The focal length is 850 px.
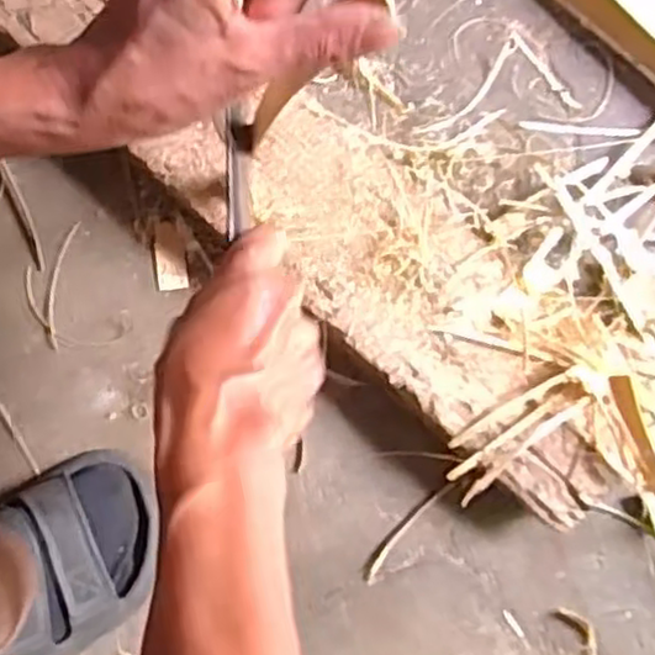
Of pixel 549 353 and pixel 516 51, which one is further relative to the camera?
pixel 516 51

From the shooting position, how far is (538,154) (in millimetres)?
659

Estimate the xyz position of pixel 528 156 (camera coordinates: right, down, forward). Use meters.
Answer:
(0.148, -0.131, 0.663)

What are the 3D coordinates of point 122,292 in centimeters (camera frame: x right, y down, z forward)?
(-15.1, -2.5, 60.9)

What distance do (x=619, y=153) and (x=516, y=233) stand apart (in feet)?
0.337

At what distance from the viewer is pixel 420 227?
59.9 centimetres

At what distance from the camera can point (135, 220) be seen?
2.028ft

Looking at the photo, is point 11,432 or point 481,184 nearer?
point 11,432

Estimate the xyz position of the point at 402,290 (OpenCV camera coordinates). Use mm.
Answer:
(49, -27, 599)

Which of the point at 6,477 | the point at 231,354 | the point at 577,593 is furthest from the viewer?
the point at 577,593

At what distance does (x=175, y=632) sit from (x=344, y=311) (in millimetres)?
336

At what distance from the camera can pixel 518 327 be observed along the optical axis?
61.0 centimetres

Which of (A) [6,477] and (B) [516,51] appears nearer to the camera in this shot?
(A) [6,477]

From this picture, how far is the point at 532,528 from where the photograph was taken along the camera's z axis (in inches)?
25.16

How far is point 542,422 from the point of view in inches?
23.17

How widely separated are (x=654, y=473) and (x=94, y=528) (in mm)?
357

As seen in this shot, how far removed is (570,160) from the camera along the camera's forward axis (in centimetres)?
67.3

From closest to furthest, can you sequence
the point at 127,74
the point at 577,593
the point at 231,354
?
the point at 127,74 < the point at 231,354 < the point at 577,593

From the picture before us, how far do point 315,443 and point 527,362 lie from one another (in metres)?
0.156

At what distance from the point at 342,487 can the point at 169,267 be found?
200 mm

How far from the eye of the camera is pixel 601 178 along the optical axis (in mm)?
667

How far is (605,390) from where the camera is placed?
600 mm

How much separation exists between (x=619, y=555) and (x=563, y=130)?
1.028 ft
